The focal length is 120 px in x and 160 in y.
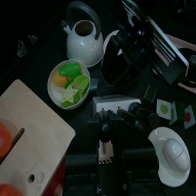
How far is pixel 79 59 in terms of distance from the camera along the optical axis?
346 mm

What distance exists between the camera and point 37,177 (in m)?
0.162

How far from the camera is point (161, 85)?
342mm

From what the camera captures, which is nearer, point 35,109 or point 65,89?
point 35,109

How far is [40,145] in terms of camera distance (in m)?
0.177

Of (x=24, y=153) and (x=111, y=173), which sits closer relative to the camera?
(x=24, y=153)

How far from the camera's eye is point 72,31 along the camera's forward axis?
340 millimetres

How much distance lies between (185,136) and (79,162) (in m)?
0.310

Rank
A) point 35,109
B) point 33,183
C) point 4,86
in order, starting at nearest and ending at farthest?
point 33,183
point 35,109
point 4,86

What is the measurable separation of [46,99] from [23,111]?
0.135 metres

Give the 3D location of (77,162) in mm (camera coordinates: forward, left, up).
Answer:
(70, 13, -28)

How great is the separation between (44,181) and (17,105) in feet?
0.354

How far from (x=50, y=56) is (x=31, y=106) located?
0.214 m

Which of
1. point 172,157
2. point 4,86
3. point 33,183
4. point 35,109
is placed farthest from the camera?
point 4,86

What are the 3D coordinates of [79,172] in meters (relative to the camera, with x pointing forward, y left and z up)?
(0.069, 0.011, -0.032)

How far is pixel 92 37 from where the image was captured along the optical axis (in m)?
0.336

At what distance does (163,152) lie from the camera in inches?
9.96

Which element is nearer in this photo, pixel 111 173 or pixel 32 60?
pixel 111 173

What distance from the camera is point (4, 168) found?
16.7 centimetres

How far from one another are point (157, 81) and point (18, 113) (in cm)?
34.2

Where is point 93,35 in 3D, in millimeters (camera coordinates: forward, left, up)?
(337, 15, 134)

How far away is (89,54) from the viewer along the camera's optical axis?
341 millimetres

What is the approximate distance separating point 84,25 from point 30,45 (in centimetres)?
17.6
